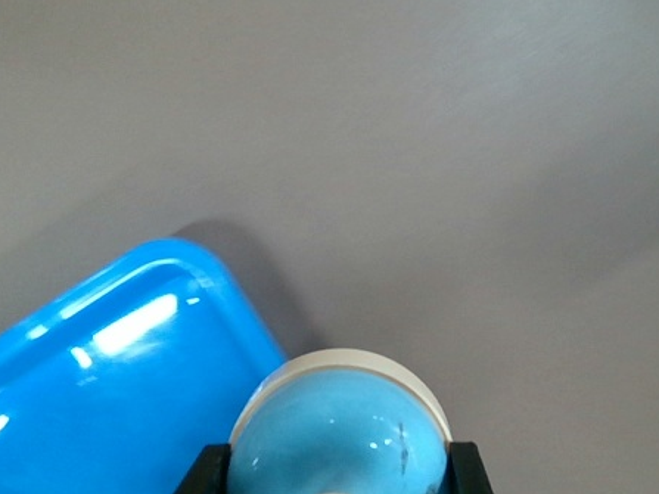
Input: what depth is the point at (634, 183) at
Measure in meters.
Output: 0.31 m.
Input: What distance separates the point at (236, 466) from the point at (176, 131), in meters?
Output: 0.24 m.
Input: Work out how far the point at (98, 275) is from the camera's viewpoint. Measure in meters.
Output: 0.31 m.
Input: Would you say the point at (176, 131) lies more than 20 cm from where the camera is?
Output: Yes.
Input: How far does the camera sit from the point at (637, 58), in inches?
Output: 12 in.
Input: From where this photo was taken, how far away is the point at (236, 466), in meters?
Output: 0.14 m.
